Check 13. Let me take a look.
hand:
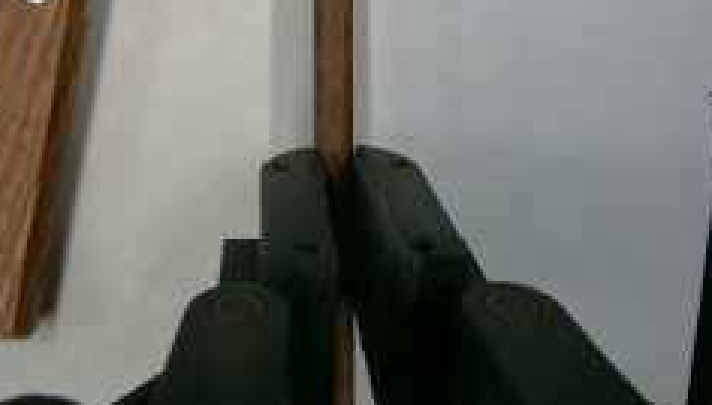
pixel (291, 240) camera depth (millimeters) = 77
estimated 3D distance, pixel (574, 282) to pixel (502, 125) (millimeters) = 32
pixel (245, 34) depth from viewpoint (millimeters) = 113
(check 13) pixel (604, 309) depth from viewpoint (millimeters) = 128
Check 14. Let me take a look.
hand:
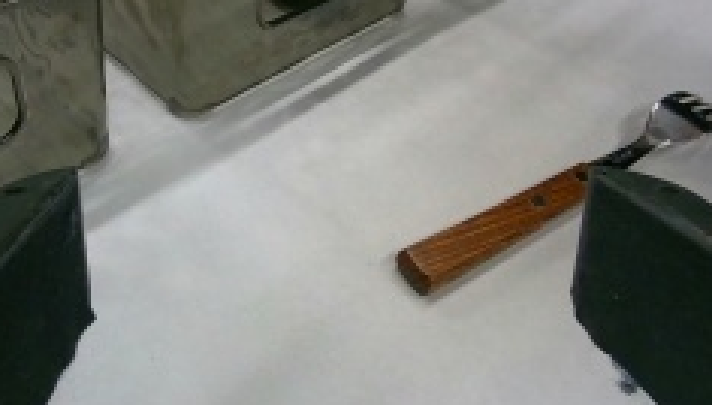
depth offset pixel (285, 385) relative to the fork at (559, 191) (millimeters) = -65
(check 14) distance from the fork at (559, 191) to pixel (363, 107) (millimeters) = 86
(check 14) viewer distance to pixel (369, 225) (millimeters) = 239
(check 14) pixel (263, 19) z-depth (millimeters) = 249
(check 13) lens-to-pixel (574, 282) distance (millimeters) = 127
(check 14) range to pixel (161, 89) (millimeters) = 255
